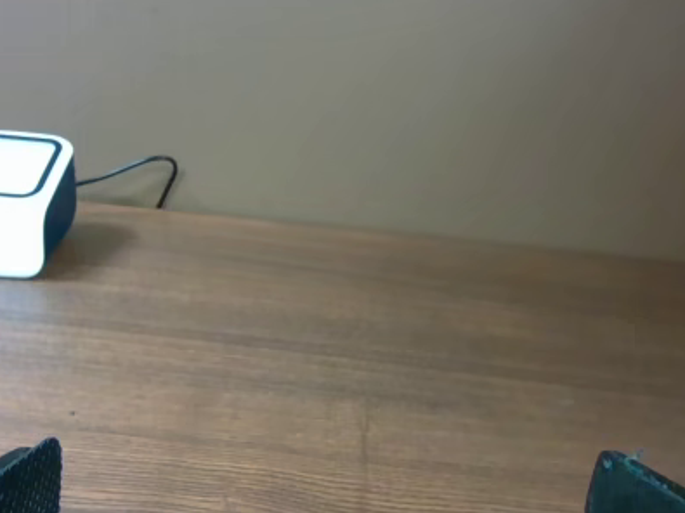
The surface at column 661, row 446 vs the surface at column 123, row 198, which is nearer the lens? The surface at column 661, row 446.
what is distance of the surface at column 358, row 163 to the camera 60.7 cm.
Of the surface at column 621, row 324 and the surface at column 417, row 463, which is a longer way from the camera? The surface at column 621, row 324.
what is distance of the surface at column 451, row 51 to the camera 56.2 cm.
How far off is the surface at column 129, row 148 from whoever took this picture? 58.6 cm.
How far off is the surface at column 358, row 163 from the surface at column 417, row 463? 35.3 cm.
